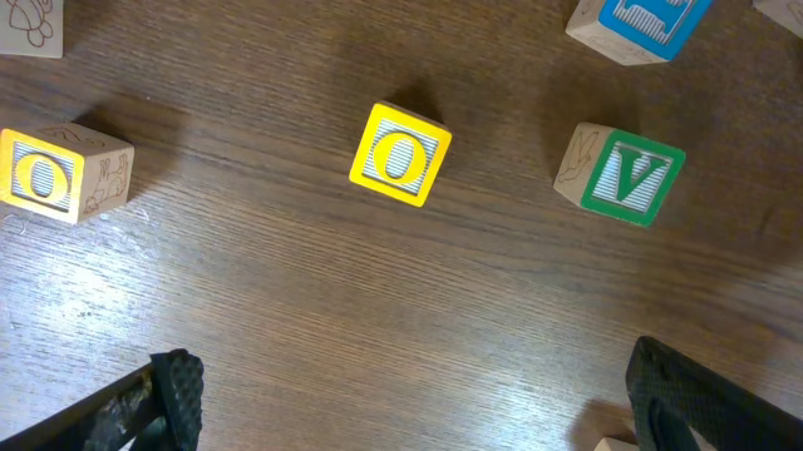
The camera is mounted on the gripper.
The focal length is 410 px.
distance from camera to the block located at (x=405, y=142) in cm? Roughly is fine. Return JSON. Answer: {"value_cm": 15}
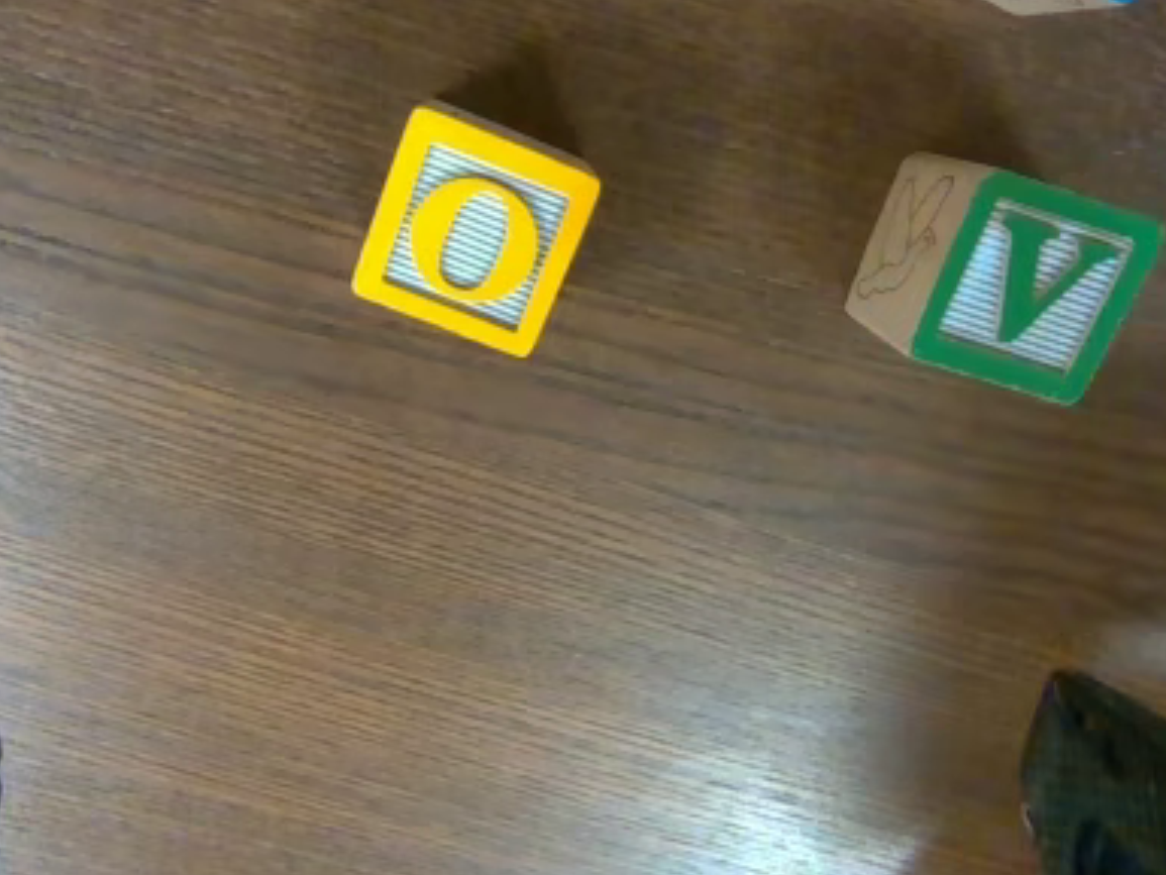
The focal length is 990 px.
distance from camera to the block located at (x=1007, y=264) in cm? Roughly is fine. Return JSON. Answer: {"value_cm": 15}
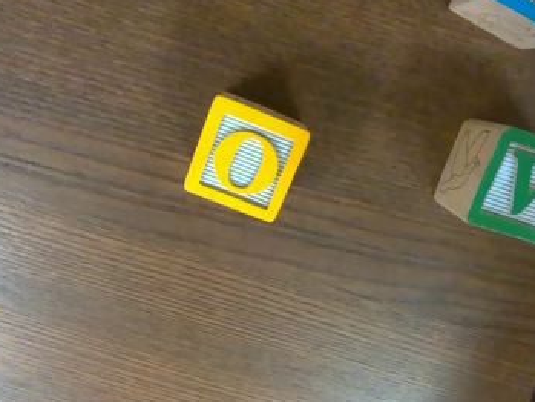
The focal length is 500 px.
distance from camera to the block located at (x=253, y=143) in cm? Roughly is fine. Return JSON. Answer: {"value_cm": 15}
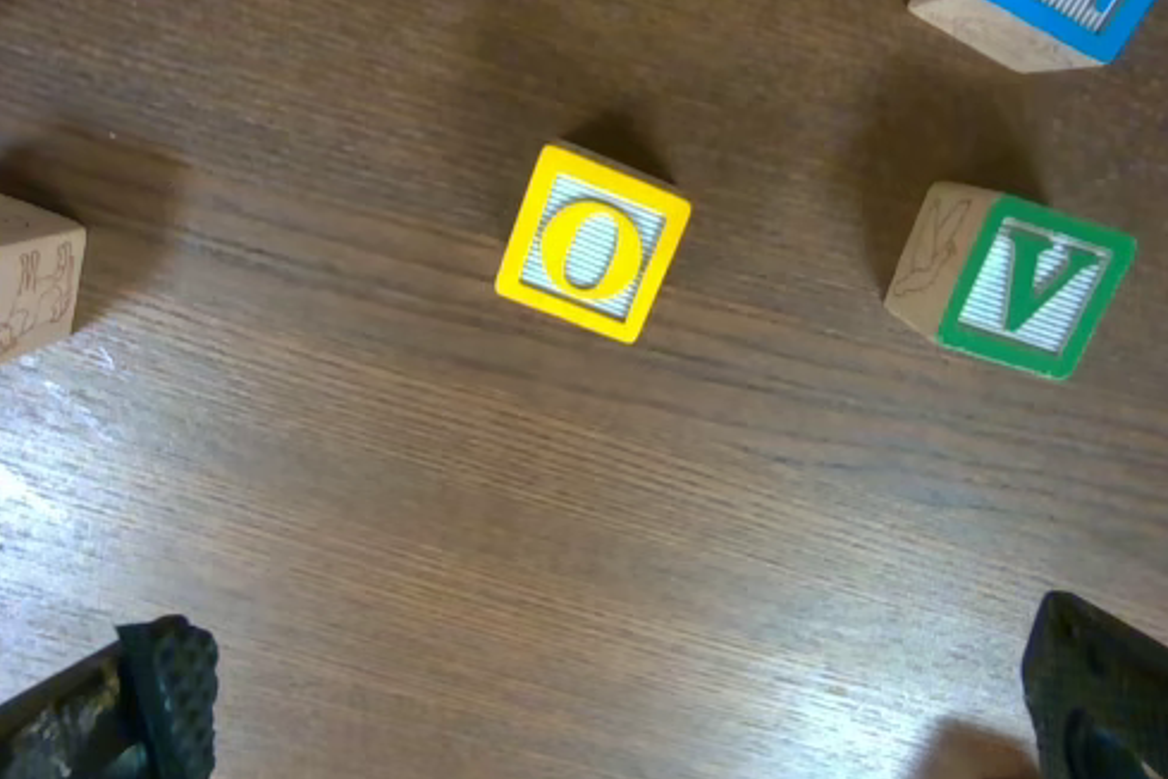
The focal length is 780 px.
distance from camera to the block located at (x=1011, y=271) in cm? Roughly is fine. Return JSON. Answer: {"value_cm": 15}
